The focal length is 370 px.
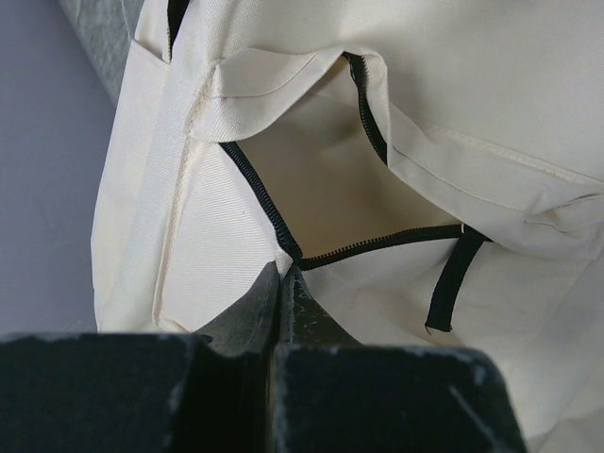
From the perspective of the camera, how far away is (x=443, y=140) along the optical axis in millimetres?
241

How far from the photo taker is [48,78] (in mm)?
433

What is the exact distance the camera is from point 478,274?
24.6cm

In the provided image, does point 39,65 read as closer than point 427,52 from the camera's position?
No

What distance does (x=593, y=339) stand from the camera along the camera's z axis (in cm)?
22.4

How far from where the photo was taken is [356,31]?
21.9cm

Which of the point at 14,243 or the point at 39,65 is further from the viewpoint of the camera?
the point at 39,65

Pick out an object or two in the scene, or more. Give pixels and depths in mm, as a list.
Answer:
- black zipper [262, 196]: 155 mm

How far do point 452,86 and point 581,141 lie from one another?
8.0 centimetres

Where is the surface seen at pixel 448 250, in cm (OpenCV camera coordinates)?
(9.3, 1.4, 23.1)

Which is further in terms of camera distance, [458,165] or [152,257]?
[458,165]

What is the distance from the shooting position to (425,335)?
24.6 cm

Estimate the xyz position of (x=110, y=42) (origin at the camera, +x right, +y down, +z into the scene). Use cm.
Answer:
(-22.2, -21.7, 42.7)

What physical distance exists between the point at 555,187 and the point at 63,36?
57.7 cm

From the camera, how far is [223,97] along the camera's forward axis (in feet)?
0.57

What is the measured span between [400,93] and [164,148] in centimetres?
15.1

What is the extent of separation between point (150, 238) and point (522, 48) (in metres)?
0.24

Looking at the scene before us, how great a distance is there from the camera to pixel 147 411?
1.18 inches
